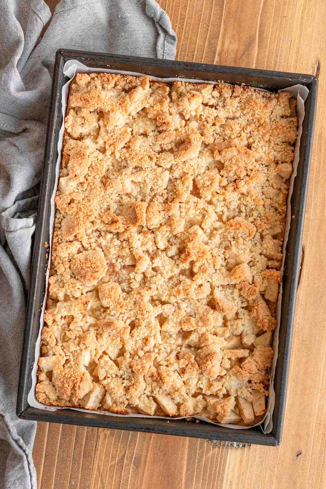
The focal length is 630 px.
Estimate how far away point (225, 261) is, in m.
0.587
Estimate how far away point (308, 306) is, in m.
0.643
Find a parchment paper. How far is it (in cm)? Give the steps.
Pixel: (300, 109)
Endpoints: (153, 77), (174, 417)
Span in the image = √((174 - 153)² + (417 - 77)²) = 341 px
True span ≈ 31.6 cm
Depth = focal length × true span / span in the image = 630 × 31.6 / 341 = 58.4 cm
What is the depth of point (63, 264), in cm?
58.7
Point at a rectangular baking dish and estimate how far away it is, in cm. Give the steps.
Pixel: (289, 260)
Endpoints: (146, 430), (192, 64)
Span in the image = √((192 - 146)² + (430 - 64)²) = 369 px
True span ≈ 32.9 cm
Depth = focal length × true span / span in the image = 630 × 32.9 / 369 = 56.2 cm
